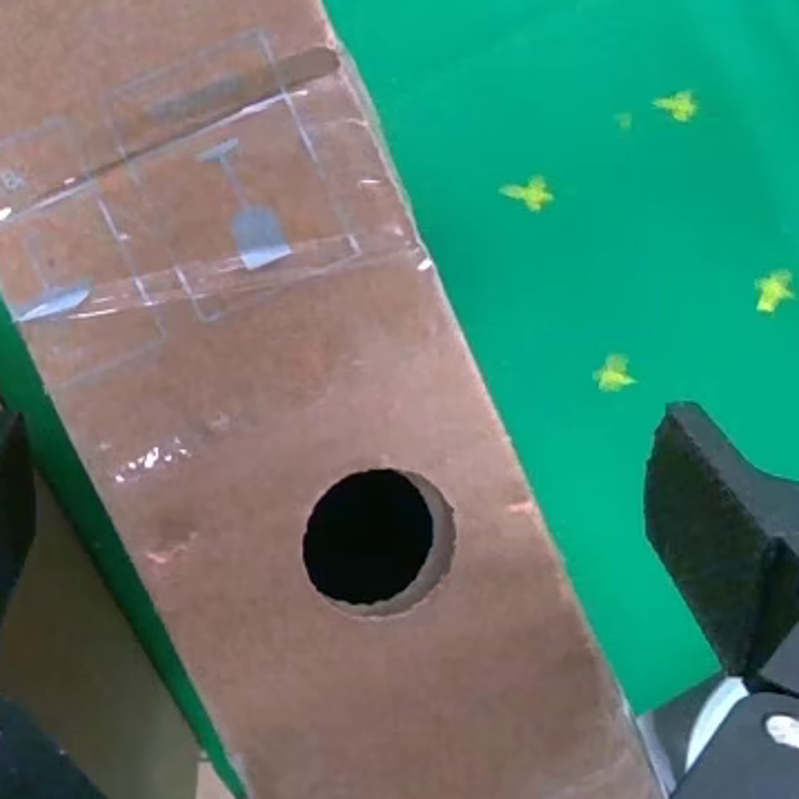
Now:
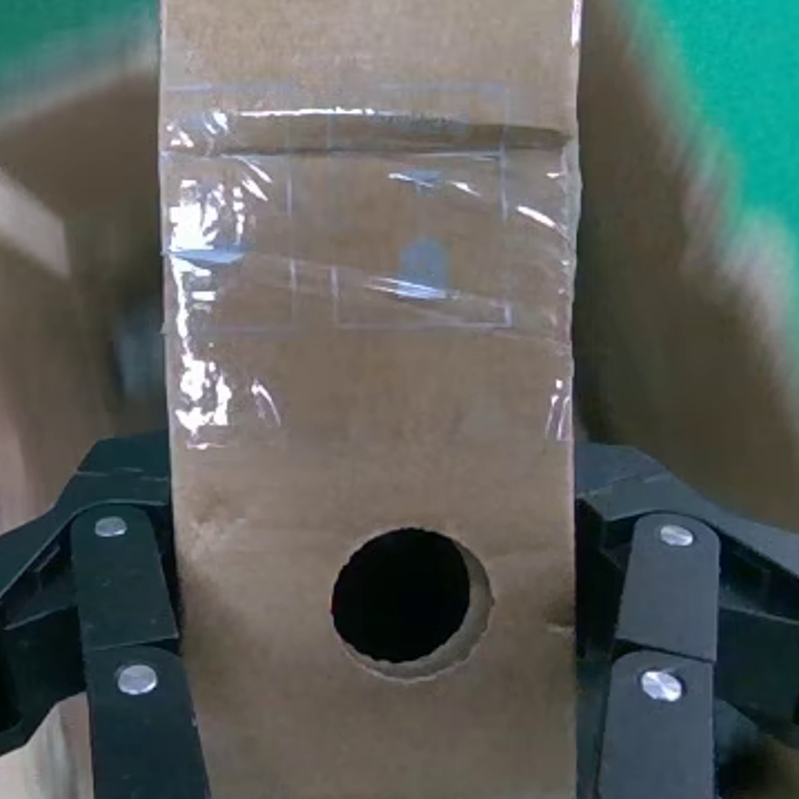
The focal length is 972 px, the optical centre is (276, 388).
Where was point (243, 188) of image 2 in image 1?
moved
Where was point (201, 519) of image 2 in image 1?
moved
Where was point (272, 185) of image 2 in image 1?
moved
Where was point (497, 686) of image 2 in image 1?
moved
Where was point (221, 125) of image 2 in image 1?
moved
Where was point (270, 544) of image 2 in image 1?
moved
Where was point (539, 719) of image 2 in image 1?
moved
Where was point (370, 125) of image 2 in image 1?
moved
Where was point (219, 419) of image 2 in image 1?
moved
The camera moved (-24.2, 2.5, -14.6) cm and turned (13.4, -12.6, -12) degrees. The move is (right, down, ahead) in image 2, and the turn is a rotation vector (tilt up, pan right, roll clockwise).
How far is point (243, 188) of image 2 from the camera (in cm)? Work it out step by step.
Same point in image 1: it moved, so can't triangulate
Depth ≈ 12.5 cm
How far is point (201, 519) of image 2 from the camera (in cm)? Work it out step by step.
Same point in image 1: it moved, so can't triangulate
Depth ≈ 12.8 cm
